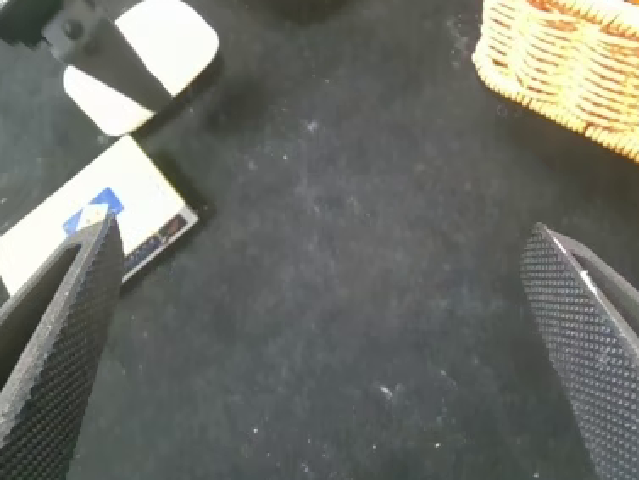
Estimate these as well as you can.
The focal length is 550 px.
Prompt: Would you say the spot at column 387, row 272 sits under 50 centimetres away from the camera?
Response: Yes

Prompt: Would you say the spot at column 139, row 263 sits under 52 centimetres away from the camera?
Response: Yes

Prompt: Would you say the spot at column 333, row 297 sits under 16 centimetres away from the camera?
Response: No

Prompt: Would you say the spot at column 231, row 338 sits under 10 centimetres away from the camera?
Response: No

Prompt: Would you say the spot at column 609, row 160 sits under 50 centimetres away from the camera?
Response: Yes

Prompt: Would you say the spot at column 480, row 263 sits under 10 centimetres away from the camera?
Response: No

